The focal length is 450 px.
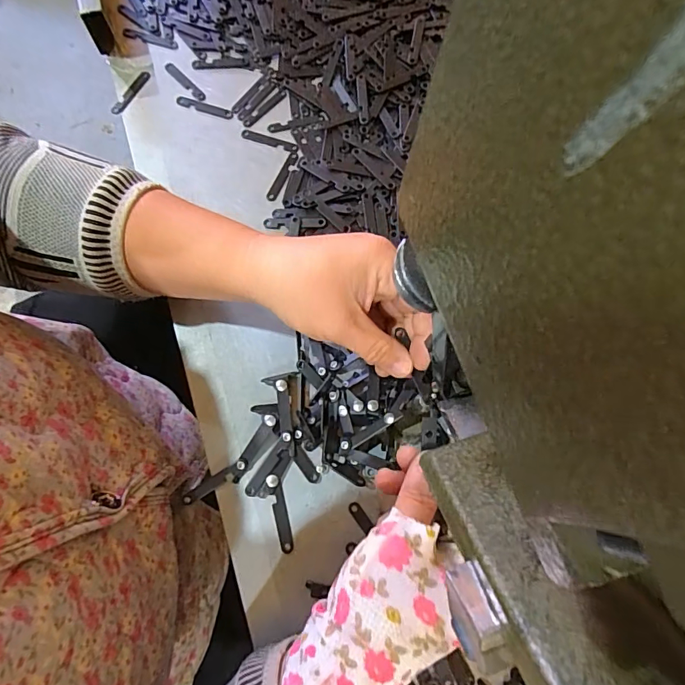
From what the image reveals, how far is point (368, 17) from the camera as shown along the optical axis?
0.42 meters

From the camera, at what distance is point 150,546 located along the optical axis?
28.4cm

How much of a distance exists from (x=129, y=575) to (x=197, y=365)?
0.474ft

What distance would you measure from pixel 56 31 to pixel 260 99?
1.61 metres

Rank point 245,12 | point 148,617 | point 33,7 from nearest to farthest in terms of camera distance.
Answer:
point 148,617, point 245,12, point 33,7

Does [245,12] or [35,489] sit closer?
[35,489]

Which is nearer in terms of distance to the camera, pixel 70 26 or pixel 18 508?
pixel 18 508

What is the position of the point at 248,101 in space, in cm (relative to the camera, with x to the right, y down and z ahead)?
(-8.5, -21.7, 40.2)

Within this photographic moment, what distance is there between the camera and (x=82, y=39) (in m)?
1.49

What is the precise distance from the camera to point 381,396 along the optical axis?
335 mm

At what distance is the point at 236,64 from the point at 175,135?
93 millimetres

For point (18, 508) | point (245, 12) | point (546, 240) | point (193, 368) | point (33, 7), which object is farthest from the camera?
point (33, 7)

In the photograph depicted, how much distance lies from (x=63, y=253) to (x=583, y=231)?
0.998 feet

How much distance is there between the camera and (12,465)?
211mm

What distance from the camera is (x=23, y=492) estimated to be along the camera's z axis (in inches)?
8.30

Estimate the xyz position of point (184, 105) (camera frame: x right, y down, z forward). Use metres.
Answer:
(-0.143, -0.214, 0.403)

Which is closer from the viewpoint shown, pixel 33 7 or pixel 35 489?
pixel 35 489

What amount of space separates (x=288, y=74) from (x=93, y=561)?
41.4cm

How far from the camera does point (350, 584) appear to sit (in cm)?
21.4

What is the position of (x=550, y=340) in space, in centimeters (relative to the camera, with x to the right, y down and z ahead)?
(3.1, 0.0, 6.7)

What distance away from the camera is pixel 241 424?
32.7 centimetres

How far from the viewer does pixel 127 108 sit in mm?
396

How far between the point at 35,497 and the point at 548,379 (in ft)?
0.80
